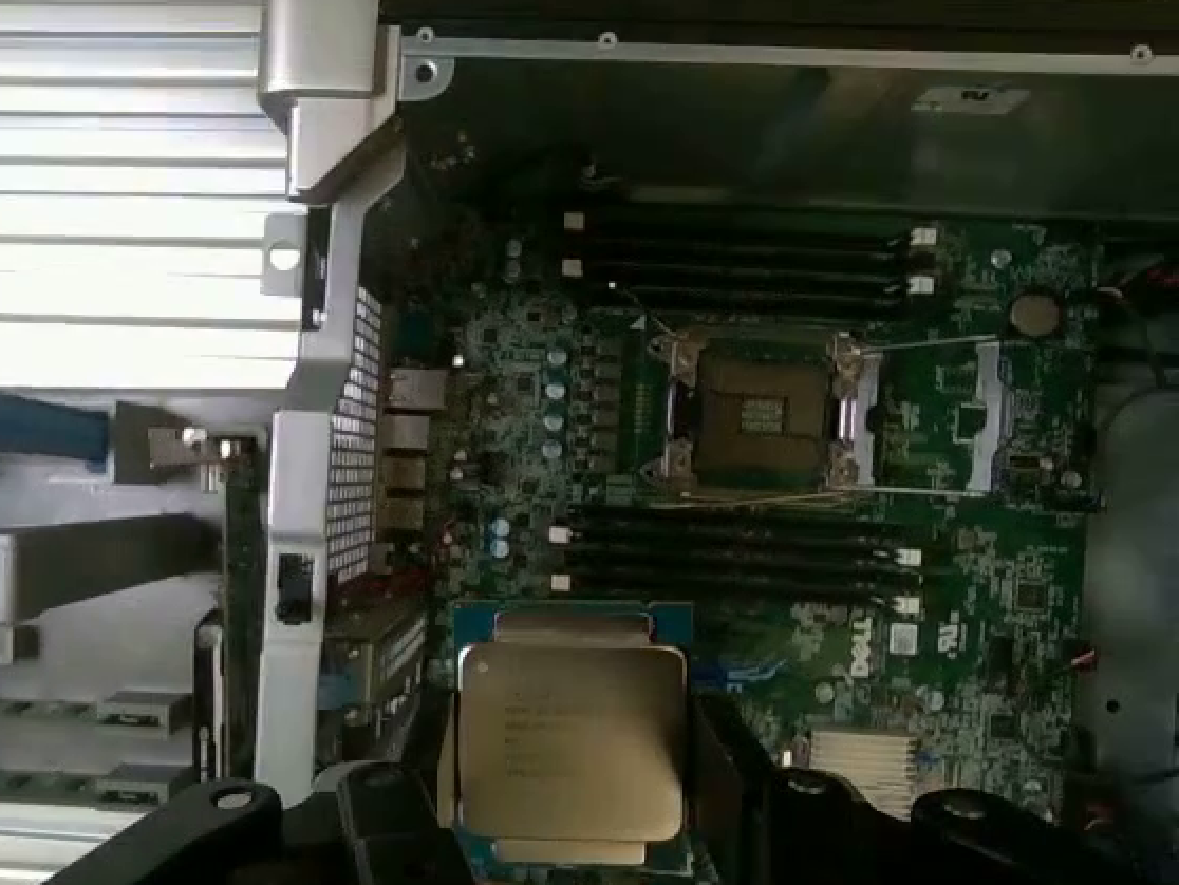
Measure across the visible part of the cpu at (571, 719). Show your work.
Real size: about 4.0 cm
Edges: (557, 864), (579, 639)
Apparent size = sqrt((579 - 557)^2 + (864 - 639)^2) = 226 px
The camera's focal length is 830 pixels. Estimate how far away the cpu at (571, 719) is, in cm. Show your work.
Depth = focal length * real size / apparent size = 830 * 4.0 / 226 = 14.7 cm
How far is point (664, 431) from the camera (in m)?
0.373
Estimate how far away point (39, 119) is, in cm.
41.5
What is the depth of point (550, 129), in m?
0.296
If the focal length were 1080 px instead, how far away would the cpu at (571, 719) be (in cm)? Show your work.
Depth = focal length * real size / apparent size = 1080 * 4.0 / 226 = 19.1 cm
